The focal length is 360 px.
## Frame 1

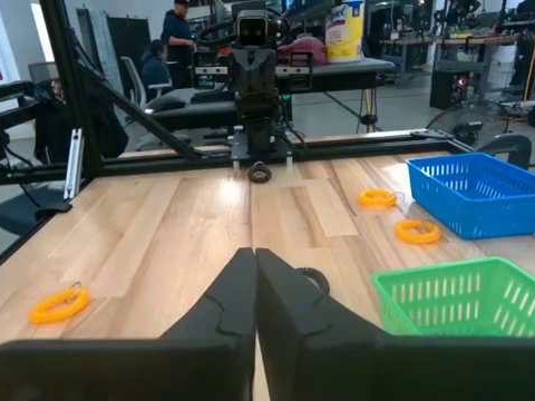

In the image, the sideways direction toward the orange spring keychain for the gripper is left.
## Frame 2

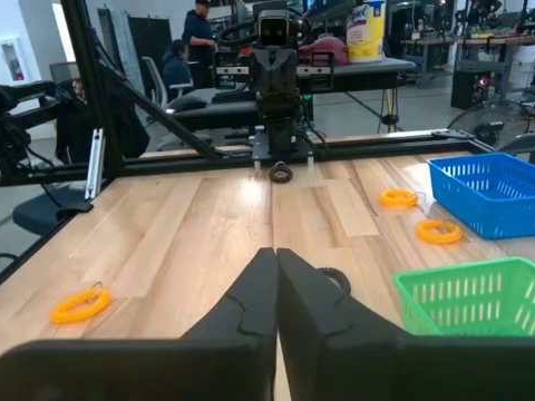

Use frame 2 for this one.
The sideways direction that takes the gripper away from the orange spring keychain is right.
